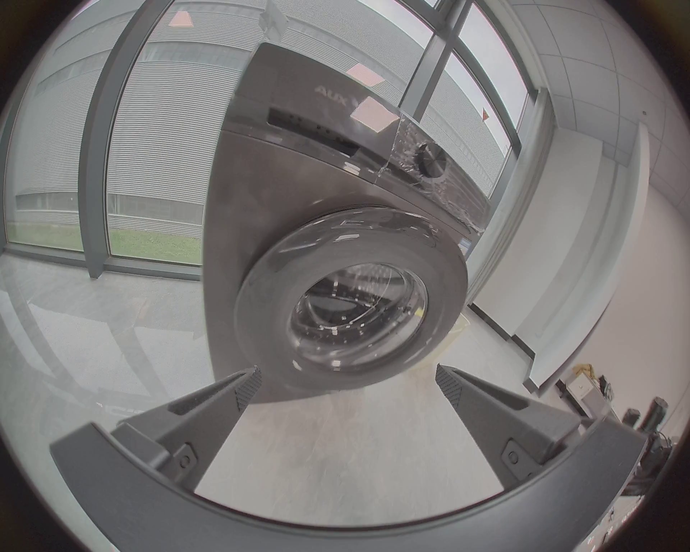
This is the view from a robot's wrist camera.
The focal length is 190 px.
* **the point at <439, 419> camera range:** 27.1 in
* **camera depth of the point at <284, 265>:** 9.6 in
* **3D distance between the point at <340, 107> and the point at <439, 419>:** 44.1 in
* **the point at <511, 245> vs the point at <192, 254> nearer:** the point at <192, 254>
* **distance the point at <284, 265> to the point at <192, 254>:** 38.4 in
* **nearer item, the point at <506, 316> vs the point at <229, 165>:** the point at <229, 165>
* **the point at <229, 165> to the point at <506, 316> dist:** 110.5 in
